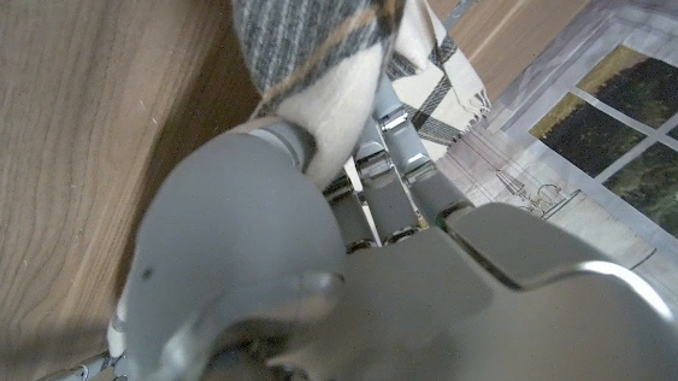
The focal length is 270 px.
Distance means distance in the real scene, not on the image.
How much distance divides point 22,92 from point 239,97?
0.144 m

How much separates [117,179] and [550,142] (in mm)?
617

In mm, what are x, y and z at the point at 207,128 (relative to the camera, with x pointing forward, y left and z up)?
(260, 130, 56)

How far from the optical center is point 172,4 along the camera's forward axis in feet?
0.596

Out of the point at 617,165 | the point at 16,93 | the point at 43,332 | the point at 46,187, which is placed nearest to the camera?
the point at 16,93

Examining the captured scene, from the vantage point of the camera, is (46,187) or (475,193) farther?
(475,193)

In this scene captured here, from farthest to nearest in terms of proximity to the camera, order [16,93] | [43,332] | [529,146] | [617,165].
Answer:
[529,146] > [617,165] > [43,332] > [16,93]

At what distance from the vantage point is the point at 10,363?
0.345 m

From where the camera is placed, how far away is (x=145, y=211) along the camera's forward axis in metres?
0.287

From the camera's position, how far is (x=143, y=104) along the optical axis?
0.215 m

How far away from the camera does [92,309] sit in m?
0.356

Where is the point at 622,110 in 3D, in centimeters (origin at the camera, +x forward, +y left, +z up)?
(42.5, -42.9, 11.2)

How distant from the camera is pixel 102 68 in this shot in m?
0.185

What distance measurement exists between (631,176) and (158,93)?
0.603 m

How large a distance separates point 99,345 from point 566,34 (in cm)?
92.6

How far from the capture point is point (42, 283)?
0.285m

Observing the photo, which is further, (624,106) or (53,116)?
(624,106)

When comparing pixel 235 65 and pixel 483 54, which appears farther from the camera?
pixel 483 54

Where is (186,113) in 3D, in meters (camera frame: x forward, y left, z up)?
(0.239, 0.140, 0.064)

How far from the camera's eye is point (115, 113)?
0.209 meters

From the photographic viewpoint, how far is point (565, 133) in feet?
1.519

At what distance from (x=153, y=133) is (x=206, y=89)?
2.38 inches

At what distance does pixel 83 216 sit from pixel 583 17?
0.765 metres
